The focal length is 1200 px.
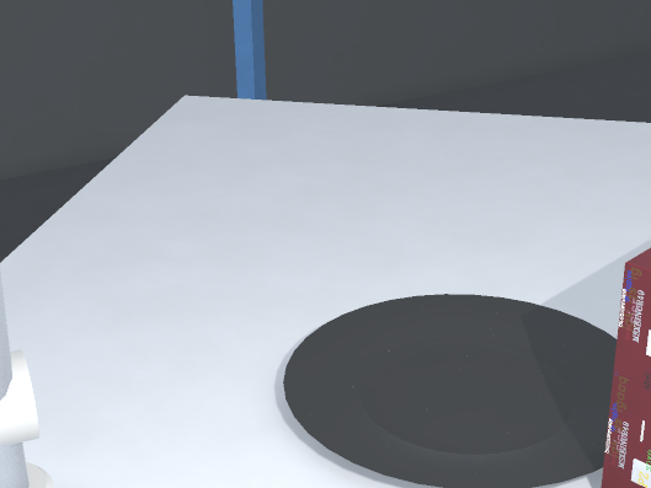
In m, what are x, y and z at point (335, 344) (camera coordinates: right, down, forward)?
(0.008, 0.078, 0.929)

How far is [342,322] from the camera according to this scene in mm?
955

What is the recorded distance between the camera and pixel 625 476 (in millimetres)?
747

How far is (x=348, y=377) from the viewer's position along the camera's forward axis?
896 millimetres

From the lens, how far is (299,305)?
1014mm

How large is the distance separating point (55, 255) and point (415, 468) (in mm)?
471

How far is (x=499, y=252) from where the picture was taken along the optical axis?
1.10 m

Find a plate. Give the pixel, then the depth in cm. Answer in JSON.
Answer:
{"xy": [458, 391], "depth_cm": 88.4}

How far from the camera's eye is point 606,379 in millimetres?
883

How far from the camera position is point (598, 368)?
2.944 ft

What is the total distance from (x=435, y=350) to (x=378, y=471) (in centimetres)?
18.0

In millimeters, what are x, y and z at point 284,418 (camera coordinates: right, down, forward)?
(-29, 125, 861)

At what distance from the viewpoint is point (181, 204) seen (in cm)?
121.1
